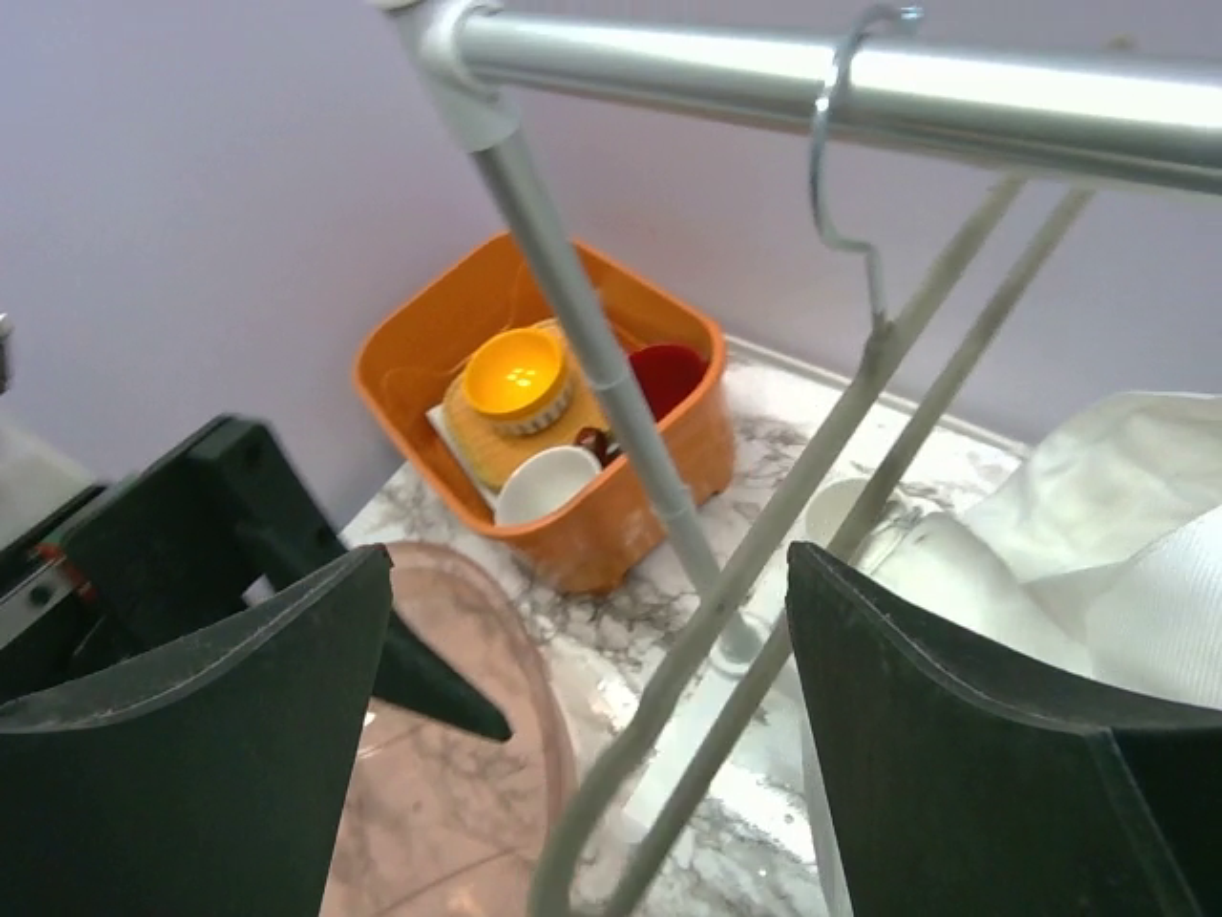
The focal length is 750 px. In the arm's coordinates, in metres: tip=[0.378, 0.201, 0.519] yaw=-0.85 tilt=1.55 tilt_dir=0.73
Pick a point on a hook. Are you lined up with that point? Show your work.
Hook: pixel (833, 94)
Going straight down, the gripper lands at: (828, 914)
Error right in the picture ~ 0.066 m
Error up in the picture ~ 0.080 m
Picture right, in the arm's axes = (cos(yaw), sin(yaw)) = (cos(-0.85), sin(-0.85)) = (0.660, -0.751)
Picture up, in the arm's axes = (-sin(yaw), cos(yaw)) = (0.751, 0.660)
Move = error right * picture right + error up * picture up = 0.066 * (0.660, -0.751) + 0.080 * (0.751, 0.660) = (0.104, 0.003) m
New position = tip + move = (0.378, 0.201) + (0.104, 0.003) = (0.482, 0.204) m
Length of the move = sqrt(0.104**2 + 0.003**2) = 0.104 m
Lined up (within 0.02 m)? 0.104 >= 0.02, so no
